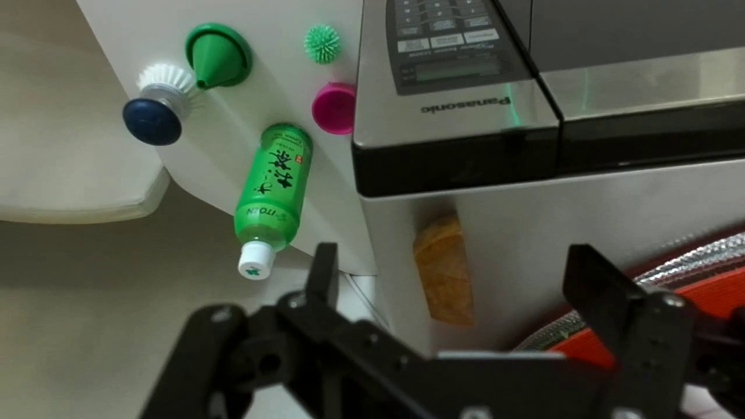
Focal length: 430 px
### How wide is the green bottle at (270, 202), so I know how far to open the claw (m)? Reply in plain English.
That'd be about 0.063 metres.

